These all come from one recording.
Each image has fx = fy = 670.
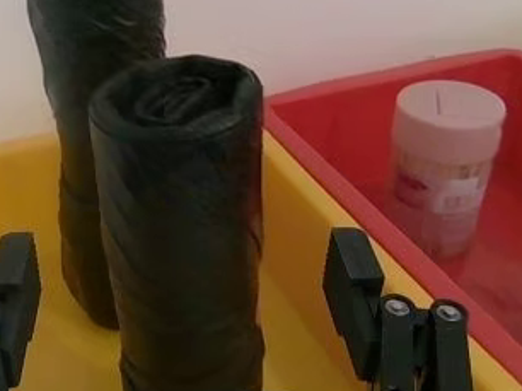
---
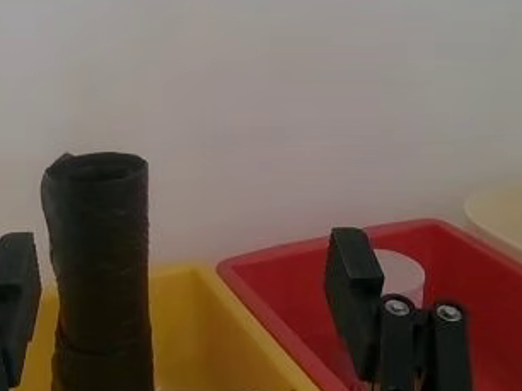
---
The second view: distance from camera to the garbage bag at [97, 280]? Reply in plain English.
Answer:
Looks like 0.286 m.
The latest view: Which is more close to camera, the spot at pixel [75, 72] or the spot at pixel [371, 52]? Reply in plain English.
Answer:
The spot at pixel [75, 72] is in front.
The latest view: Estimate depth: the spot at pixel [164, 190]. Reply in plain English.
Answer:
The spot at pixel [164, 190] sits about 0.444 m away.
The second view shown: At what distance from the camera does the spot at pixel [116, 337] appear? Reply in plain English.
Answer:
0.290 m, roughly.
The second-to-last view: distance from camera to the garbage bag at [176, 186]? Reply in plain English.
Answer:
The garbage bag at [176, 186] sits about 0.161 m away.
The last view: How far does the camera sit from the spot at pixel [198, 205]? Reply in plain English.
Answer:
I'd estimate 0.461 m.
